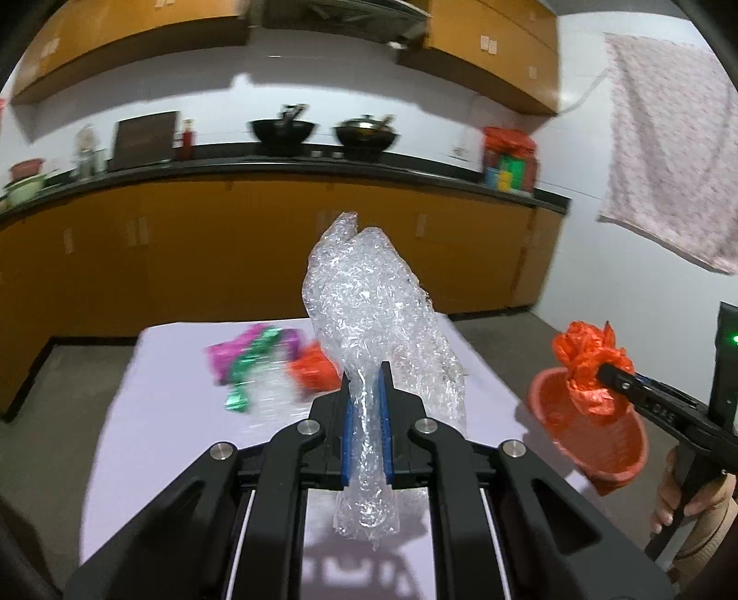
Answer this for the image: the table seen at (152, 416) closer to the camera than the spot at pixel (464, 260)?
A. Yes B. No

A. Yes

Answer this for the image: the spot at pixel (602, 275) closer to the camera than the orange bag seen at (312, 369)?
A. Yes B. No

B. No

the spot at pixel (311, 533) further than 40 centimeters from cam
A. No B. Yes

A. No

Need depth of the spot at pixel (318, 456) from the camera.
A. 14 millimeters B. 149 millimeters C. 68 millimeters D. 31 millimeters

C. 68 millimeters

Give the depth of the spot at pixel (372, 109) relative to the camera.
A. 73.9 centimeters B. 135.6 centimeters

B. 135.6 centimeters

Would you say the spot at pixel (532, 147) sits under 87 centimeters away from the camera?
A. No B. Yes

A. No

